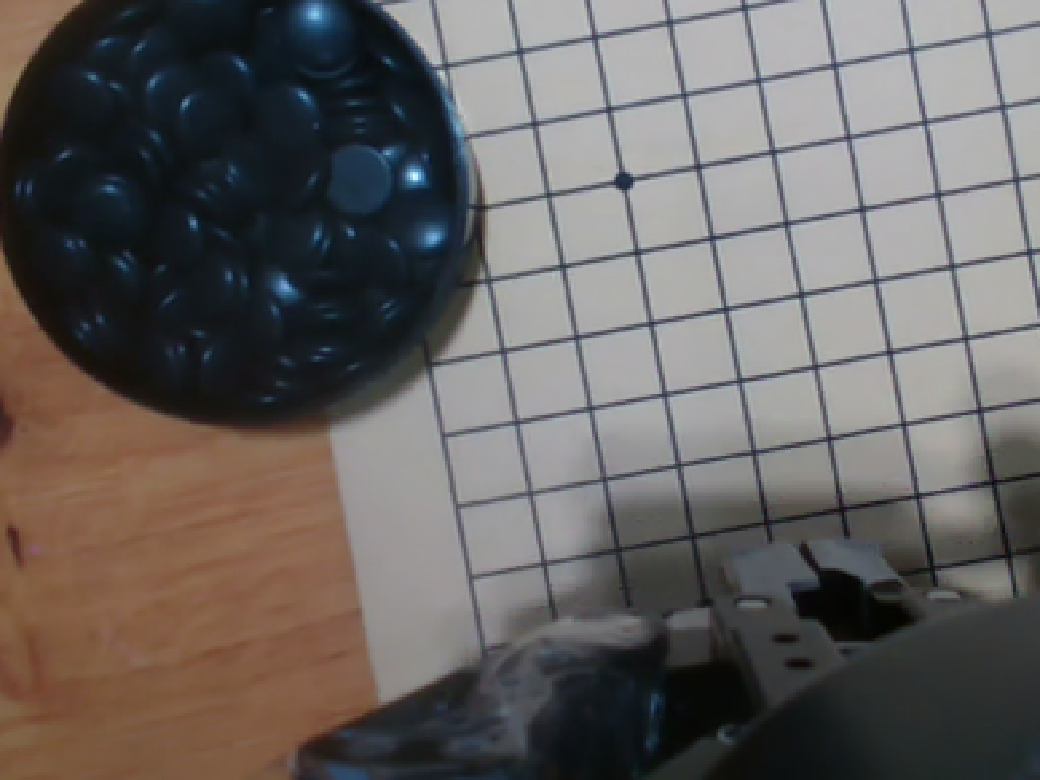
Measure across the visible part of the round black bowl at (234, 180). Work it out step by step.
Real span ≈ 12.8 cm
Opposite edges: (28, 304), (433, 72)
Apparent span = √((433 - 28)² + (304 - 72)²) = 467 px
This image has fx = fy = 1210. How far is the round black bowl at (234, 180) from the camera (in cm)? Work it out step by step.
Depth = focal length · real span / apparent span = 1210 · 12.8 / 467 = 33.2 cm
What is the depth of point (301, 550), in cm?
38.2
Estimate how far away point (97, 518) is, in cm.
38.2
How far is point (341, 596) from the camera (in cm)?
38.2
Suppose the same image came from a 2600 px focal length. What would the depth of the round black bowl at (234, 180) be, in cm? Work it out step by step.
Depth = focal length · real span / apparent span = 2600 · 12.8 / 467 = 71.3 cm
